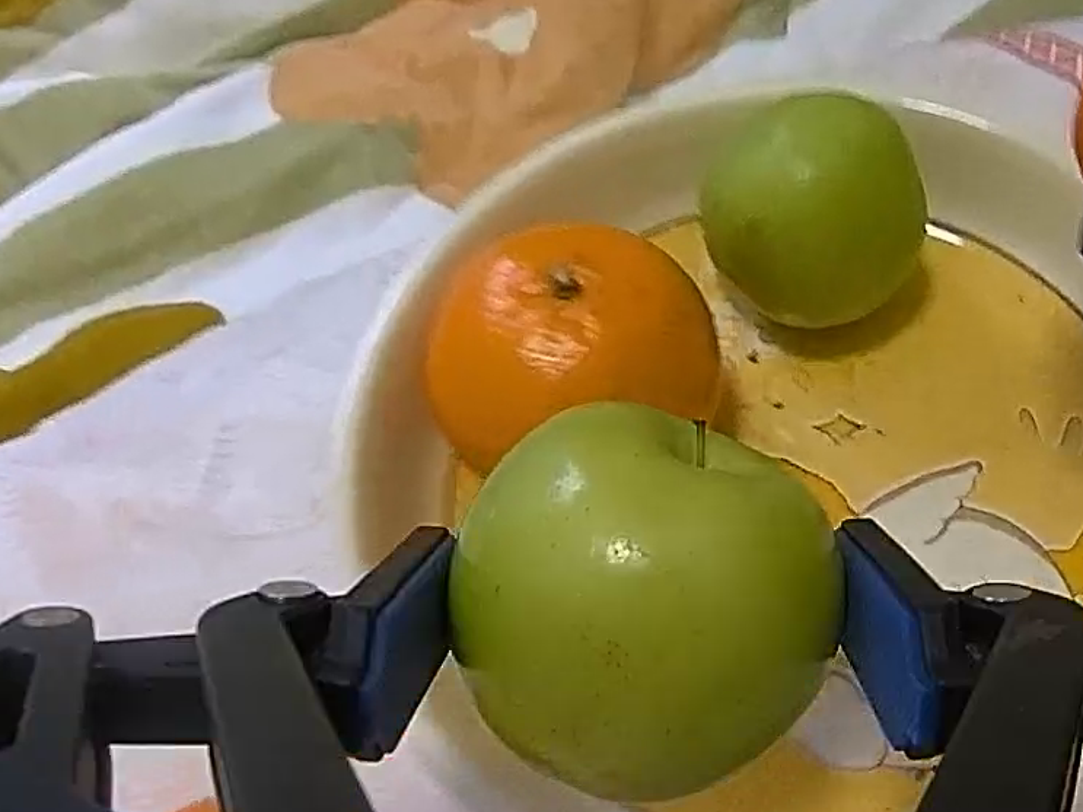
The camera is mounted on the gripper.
Operator: Which one, the large green apple at (x=644, y=591) or the small green apple at (x=814, y=196), is not the leftmost of the two?
Robot: the small green apple
Operator: Under the rule 'ignore the small green apple at (x=814, y=196) unless it is the farther of it and the large green apple at (x=644, y=591) from the lens', is the small green apple at (x=814, y=196) ignored?
Robot: no
Operator: Turned a quarter turn clockwise, would the large green apple at (x=644, y=591) sit above the small green apple at (x=814, y=196) in the picture?
Robot: yes
Operator: Suppose the image were accidentally flipped top-to-bottom. On which side of centre would the plate at (x=1032, y=426) then be, right or left?
Robot: right
Operator: Suppose the small green apple at (x=814, y=196) and the large green apple at (x=644, y=591) traded spots. Would the small green apple at (x=814, y=196) then be nearer the camera than the large green apple at (x=644, y=591)?
Robot: yes
